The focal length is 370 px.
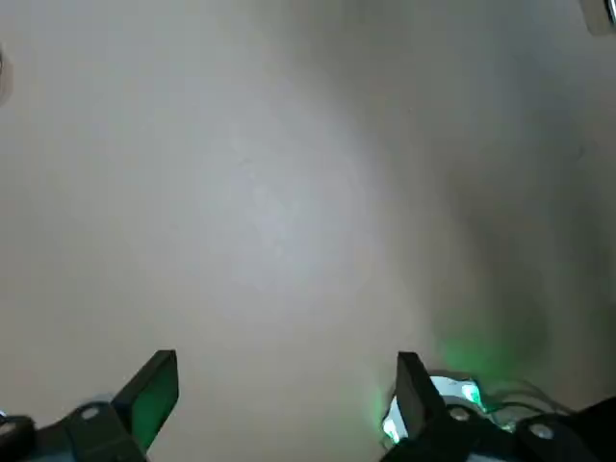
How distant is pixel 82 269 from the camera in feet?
1.862

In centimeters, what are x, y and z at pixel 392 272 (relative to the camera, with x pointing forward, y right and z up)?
(59.6, 13.2, -5.8)

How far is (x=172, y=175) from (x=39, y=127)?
17.8 centimetres

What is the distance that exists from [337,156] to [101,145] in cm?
32.2

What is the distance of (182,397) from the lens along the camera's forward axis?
67.1cm

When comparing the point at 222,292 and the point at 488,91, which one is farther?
the point at 222,292

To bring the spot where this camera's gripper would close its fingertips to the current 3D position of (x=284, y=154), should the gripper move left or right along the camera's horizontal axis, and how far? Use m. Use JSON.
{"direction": "left", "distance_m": 0.027}

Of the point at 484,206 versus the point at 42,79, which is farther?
the point at 484,206

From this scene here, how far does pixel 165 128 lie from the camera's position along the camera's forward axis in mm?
498

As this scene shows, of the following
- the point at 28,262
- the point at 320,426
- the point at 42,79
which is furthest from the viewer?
the point at 320,426

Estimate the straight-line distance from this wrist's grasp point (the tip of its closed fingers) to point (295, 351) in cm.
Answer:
51.1

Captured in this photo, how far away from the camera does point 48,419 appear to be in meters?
0.671

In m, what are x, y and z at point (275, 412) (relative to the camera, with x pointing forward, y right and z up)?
(0.694, -0.063, -0.329)

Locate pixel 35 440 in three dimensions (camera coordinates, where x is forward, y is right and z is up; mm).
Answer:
(94, -70, -52)

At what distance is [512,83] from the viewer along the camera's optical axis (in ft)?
1.635

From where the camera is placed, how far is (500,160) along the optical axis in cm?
53.7

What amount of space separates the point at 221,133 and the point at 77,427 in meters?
0.458

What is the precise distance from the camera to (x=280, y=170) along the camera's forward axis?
20.77 inches

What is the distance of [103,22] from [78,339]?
0.480 meters

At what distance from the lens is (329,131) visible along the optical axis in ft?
1.674

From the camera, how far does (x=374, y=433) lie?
72.7 cm

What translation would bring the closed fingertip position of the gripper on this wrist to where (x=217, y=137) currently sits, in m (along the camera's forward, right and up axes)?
(0.350, -0.117, 0.185)

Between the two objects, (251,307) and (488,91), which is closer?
(488,91)

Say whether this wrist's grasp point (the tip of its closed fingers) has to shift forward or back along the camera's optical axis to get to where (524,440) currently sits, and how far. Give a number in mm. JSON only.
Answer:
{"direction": "back", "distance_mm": 68}

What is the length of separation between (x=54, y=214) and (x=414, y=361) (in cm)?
57.7

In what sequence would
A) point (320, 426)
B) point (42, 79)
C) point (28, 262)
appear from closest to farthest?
point (42, 79) → point (28, 262) → point (320, 426)

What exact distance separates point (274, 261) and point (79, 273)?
30.1cm
